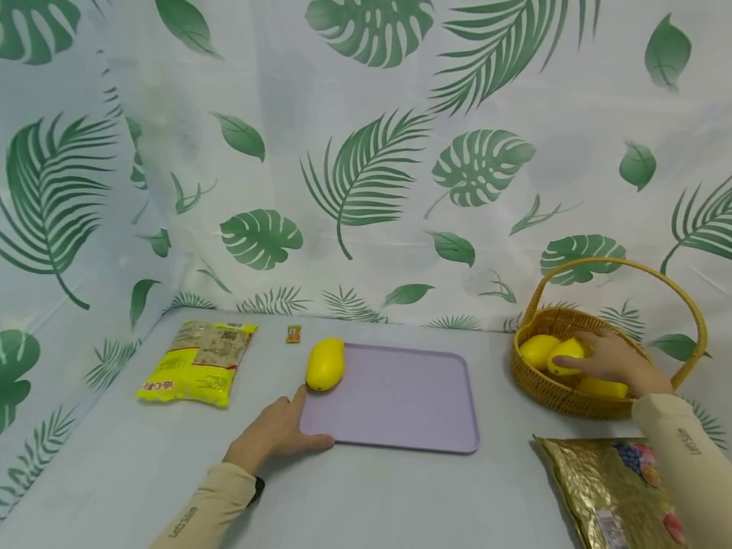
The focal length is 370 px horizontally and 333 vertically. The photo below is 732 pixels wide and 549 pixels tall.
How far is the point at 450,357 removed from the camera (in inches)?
28.99

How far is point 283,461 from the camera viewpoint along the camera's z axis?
544 mm

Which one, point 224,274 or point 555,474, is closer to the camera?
point 555,474

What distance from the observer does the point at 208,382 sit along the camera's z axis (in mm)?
621

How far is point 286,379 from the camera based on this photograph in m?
0.689

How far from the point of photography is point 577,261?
61.2 centimetres

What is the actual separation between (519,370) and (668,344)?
288 mm

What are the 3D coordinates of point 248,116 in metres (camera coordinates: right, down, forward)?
(-0.170, -0.254, 0.540)

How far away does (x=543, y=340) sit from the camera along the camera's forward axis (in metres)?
0.712

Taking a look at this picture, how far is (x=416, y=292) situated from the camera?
74.4 cm

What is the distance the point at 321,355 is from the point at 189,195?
1.228ft

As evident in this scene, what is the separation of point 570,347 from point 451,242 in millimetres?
297

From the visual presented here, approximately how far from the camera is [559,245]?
65.2 cm

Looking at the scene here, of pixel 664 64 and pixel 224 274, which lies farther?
pixel 224 274

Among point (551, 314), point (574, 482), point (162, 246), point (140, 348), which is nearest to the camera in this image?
point (574, 482)

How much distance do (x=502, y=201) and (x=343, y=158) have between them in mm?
265

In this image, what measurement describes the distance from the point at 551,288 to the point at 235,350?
0.638 metres

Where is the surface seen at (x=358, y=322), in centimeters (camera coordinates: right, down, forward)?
(-1.6, 11.9, 82.4)

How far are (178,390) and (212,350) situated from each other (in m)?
0.087

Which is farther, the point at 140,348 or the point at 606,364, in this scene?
the point at 140,348

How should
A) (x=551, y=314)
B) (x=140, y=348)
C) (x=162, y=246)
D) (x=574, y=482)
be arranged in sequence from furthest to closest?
(x=551, y=314), (x=140, y=348), (x=162, y=246), (x=574, y=482)

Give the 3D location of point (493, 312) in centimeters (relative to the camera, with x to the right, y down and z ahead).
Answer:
(27.4, 8.9, 78.1)

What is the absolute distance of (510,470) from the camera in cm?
56.0
